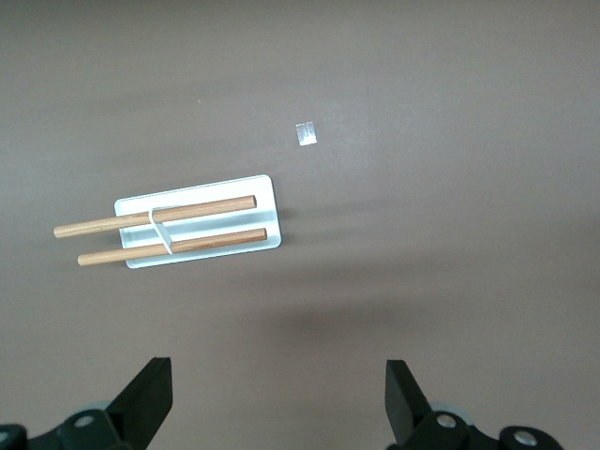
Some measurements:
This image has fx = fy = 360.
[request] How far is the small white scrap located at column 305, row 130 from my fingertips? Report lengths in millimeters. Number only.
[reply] 401
